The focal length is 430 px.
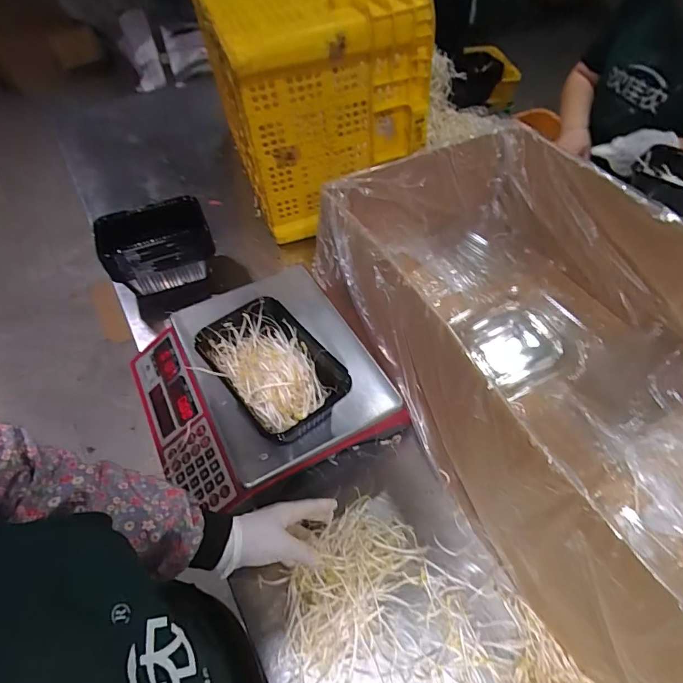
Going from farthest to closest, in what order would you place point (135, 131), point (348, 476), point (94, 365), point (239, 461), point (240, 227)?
point (94, 365), point (135, 131), point (240, 227), point (348, 476), point (239, 461)

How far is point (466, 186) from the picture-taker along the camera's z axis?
0.834 m

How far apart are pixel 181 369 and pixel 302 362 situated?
197 mm

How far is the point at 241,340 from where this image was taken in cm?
55.3

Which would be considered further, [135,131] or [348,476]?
[135,131]

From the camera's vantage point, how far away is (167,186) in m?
1.031

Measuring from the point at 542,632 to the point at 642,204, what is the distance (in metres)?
0.600

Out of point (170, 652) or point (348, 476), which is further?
point (348, 476)

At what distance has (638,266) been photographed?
27.22 inches

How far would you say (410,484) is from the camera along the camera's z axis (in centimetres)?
59.9

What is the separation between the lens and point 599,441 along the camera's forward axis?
23.72 inches

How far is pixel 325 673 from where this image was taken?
453 millimetres

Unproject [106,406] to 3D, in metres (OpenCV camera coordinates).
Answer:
(-0.876, 0.241, 1.605)

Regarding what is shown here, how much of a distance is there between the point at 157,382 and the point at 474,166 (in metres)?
0.663

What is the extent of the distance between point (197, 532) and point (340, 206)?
18.35 inches

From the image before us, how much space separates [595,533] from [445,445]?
0.208m

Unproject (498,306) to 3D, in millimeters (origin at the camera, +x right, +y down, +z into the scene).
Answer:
(272, -60, 749)

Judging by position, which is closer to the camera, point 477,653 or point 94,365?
point 477,653

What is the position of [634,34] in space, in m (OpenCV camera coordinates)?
(0.630, -0.659, 0.928)

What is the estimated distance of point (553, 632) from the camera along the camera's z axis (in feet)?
1.536

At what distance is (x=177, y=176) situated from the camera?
1038 millimetres

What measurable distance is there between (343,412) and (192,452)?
203mm

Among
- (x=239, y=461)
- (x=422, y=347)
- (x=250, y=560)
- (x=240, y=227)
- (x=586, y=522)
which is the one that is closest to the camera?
(x=586, y=522)
